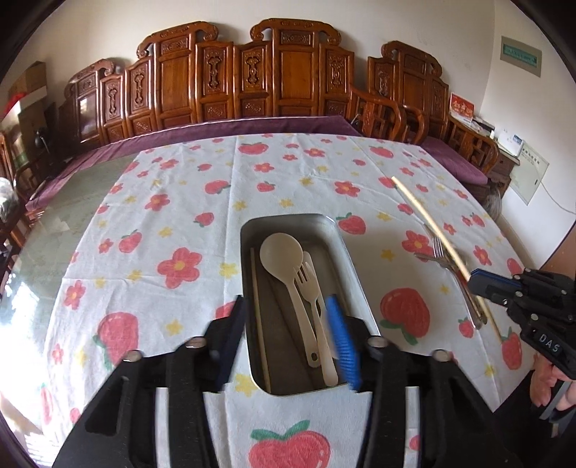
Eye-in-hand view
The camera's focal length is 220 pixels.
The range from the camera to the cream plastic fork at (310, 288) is 10.5 in.
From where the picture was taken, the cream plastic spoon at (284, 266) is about 10.9 in away.
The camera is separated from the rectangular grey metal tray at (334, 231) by 11.1 in.
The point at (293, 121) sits 40.7 in from the camera.
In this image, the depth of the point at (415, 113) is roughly 28.4 in.
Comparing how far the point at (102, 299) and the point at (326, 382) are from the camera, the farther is the point at (102, 299).
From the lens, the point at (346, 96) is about 42.3 in away.
